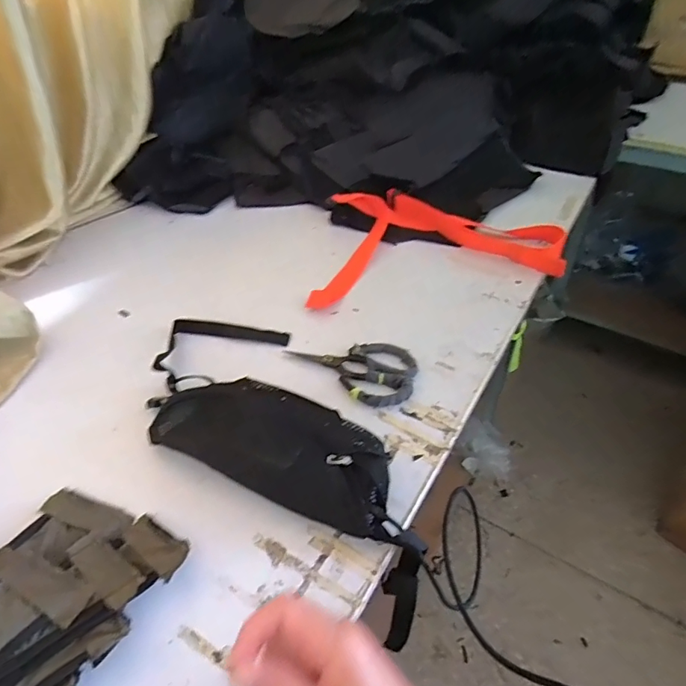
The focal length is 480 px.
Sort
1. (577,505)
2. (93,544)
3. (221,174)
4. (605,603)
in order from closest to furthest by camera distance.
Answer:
(93,544)
(221,174)
(605,603)
(577,505)

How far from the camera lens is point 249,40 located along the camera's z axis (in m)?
1.08

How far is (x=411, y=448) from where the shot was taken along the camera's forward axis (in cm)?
56.9

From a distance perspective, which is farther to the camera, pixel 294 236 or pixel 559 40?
pixel 559 40

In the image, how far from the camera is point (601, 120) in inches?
39.57

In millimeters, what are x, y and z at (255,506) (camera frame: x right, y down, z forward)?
(-92, 173, 515)

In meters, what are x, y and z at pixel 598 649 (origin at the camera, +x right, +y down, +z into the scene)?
(0.555, 0.664, 1.052)

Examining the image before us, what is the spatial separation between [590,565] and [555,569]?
0.09m

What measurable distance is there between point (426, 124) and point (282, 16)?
0.43 m

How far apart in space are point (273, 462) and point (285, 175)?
692mm

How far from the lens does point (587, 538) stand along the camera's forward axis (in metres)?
1.23

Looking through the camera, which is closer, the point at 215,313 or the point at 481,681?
the point at 215,313

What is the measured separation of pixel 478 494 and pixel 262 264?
870mm

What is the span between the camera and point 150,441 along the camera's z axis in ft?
1.85

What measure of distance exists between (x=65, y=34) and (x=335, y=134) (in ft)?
1.70

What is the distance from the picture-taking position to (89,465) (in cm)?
55.4

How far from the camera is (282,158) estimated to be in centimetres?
100.0

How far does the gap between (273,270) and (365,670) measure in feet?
2.09

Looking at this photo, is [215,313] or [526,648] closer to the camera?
[215,313]

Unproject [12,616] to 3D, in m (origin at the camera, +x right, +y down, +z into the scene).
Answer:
(-0.279, 0.230, 0.409)

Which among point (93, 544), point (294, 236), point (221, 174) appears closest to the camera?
point (93, 544)

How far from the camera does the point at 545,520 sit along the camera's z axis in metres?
1.26

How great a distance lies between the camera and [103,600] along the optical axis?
1.410 ft
